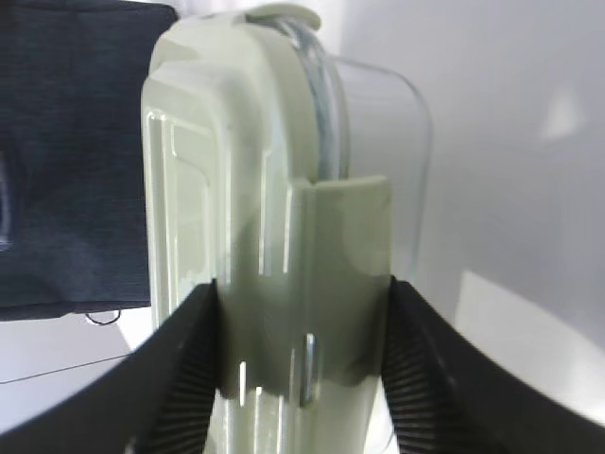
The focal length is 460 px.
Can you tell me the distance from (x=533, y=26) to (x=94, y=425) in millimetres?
115

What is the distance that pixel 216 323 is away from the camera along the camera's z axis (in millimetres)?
102

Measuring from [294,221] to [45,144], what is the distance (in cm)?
26.3

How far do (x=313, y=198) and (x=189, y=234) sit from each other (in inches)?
2.21

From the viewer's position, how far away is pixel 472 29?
12.0cm

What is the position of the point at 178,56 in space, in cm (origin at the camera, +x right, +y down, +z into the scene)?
(-3.3, -4.0, 12.0)

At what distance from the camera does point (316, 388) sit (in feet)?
0.312

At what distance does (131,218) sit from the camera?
328mm

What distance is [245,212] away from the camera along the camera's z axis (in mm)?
93

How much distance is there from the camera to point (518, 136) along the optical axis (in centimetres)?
11.3

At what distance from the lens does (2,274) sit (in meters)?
0.312

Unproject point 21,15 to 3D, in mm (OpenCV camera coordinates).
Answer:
(-173, -118, 285)

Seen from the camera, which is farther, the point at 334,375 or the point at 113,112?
the point at 113,112

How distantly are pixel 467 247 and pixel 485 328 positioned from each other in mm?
23

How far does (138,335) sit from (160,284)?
0.515 meters

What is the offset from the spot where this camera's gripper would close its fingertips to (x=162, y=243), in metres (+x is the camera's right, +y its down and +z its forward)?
(-0.043, -0.015, 0.023)

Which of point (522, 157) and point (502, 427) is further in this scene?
point (522, 157)

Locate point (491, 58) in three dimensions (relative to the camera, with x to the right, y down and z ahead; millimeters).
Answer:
(46, -38, 116)

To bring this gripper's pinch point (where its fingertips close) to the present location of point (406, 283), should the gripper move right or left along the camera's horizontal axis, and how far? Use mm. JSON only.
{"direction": "right", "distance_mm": 25}

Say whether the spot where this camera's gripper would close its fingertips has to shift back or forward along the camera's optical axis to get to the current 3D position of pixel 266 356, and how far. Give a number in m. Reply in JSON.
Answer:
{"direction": "back", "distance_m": 0.024}

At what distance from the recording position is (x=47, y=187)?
0.297 metres

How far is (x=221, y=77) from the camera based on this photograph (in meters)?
0.096

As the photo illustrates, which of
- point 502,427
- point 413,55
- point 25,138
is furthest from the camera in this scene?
point 25,138

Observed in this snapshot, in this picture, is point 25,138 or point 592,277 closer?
point 592,277

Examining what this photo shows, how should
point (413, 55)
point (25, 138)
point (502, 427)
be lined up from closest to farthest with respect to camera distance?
point (502, 427)
point (413, 55)
point (25, 138)

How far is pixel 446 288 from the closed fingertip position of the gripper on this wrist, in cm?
4.9

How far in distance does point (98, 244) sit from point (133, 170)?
0.188 feet
